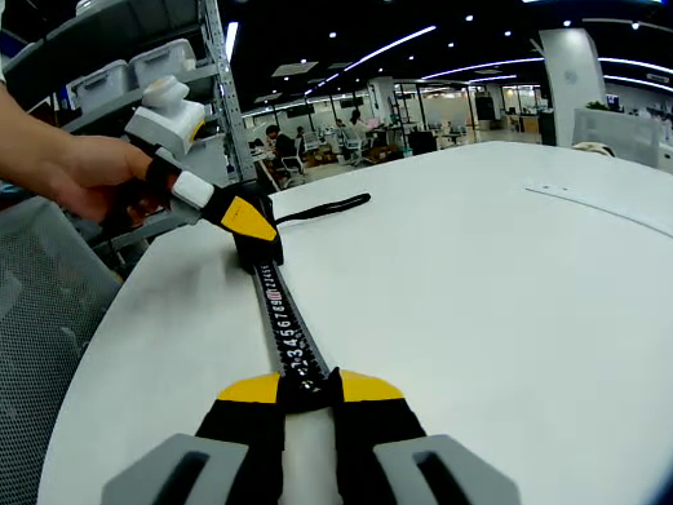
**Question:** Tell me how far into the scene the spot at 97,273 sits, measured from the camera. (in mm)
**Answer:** 272 mm.

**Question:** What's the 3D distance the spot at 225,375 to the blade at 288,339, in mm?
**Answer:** 46 mm.

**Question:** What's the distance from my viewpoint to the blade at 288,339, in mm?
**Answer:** 144 mm.

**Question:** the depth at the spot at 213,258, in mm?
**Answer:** 318 mm.

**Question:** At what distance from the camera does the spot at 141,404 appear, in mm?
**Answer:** 117 mm.

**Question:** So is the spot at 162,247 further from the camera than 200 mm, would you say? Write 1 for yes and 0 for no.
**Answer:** 1

